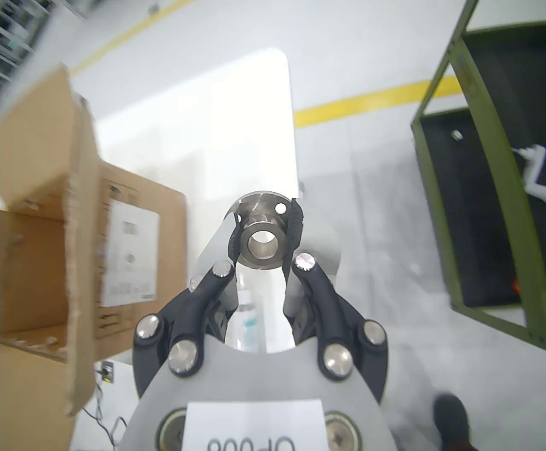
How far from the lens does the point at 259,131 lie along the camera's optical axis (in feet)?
1.171

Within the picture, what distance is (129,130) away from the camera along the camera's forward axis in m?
0.490

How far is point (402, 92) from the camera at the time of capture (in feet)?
2.853

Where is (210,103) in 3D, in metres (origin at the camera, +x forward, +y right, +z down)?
(0.409, -0.115, -0.230)

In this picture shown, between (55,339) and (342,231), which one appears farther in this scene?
(342,231)

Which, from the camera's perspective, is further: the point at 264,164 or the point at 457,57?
the point at 457,57

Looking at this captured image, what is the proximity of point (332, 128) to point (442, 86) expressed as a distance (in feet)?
1.616

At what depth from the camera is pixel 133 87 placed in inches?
60.59

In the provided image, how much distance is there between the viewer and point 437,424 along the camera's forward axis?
0.606 meters

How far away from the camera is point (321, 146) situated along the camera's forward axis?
95.3cm

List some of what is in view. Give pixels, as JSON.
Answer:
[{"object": "metal flanged bushing", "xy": [259, 205]}]

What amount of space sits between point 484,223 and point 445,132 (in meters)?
0.339

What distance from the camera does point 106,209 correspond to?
245 millimetres

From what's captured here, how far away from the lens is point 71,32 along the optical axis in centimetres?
228.2

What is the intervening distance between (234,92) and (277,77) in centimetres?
8.9

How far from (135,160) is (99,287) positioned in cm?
33.4

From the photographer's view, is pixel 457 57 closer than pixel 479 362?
Yes

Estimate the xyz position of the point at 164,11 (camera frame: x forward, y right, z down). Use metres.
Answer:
(1.609, -0.878, -1.750)
